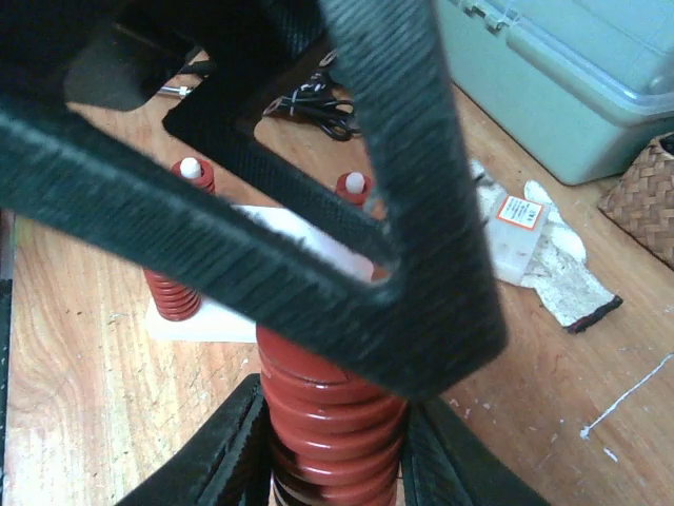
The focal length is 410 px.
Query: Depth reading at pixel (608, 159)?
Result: 41.4 cm.
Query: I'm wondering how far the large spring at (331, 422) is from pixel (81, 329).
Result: 27.5 cm.
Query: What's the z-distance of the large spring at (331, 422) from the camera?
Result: 6.7 cm.
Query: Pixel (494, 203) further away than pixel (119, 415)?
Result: Yes.
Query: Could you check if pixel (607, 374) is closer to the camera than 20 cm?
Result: No.
